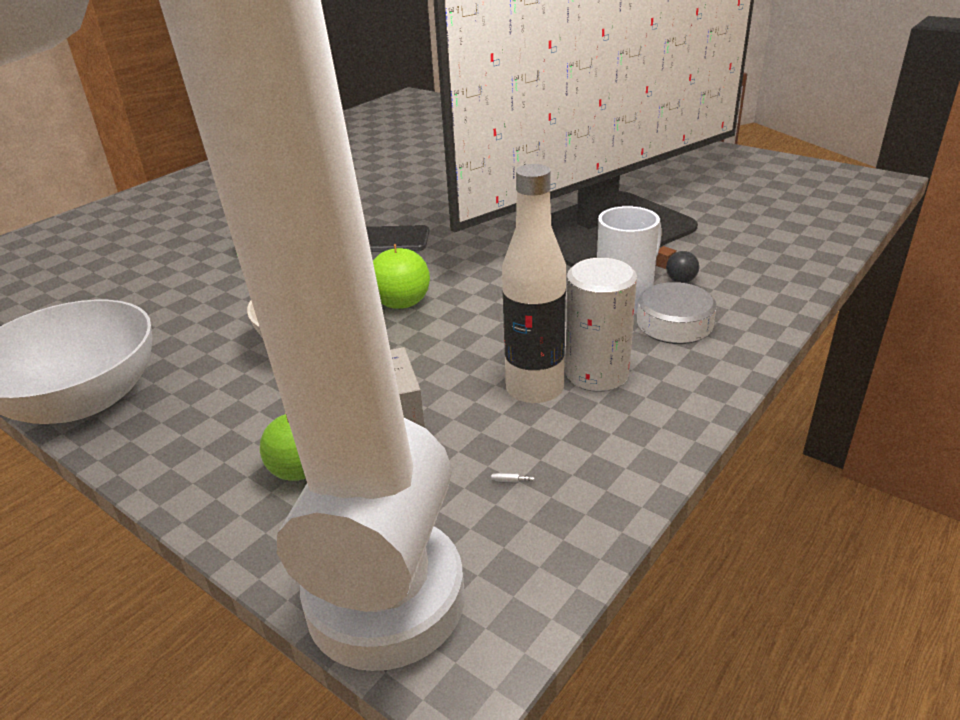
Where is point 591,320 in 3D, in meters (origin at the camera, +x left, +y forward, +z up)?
(-0.106, 0.725, 0.038)

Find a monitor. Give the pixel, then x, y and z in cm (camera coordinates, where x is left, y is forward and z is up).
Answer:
(582,101), at (-12.7, 94.4, 32.0)

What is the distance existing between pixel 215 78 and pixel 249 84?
0.01 meters

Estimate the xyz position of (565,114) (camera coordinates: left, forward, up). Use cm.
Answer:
(-10.5, 93.7, 30.2)

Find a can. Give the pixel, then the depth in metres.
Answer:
[676,313], 0.826 metres

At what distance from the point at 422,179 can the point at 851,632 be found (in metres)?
1.24

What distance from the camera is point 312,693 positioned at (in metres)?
1.50

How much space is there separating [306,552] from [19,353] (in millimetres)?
529

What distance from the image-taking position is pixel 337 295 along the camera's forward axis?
393 millimetres

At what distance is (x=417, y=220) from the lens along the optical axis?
1.15 metres

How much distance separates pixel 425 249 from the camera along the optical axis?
1062 millimetres

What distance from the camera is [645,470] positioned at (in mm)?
677

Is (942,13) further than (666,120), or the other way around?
(942,13)

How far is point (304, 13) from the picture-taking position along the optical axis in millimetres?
330

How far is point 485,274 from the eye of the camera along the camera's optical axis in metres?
0.99

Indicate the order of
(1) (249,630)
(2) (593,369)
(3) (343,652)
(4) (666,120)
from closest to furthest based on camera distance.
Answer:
(3) (343,652) → (2) (593,369) → (4) (666,120) → (1) (249,630)

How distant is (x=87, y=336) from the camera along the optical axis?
33.56 inches

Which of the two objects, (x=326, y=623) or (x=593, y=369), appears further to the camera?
(x=593, y=369)

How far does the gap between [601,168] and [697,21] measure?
226 mm
